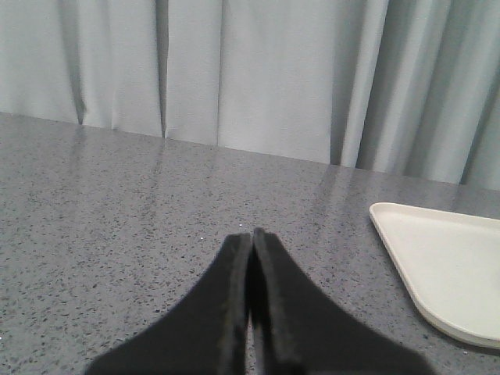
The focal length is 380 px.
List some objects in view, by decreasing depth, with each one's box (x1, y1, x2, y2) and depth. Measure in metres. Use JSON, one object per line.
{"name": "white curtain", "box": [0, 0, 500, 189], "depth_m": 0.605}
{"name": "white tray", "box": [370, 202, 500, 348], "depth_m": 0.357}

